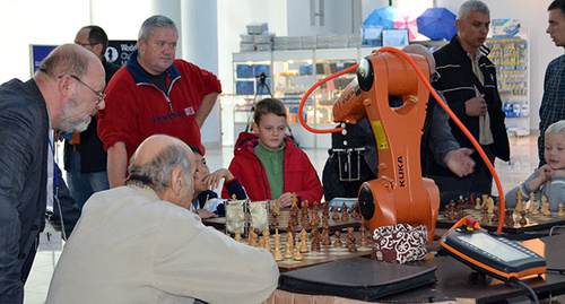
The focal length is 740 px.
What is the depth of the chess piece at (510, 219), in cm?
299.7
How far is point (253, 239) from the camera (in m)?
2.547
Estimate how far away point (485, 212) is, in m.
3.039
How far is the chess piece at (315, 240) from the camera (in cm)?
253.1
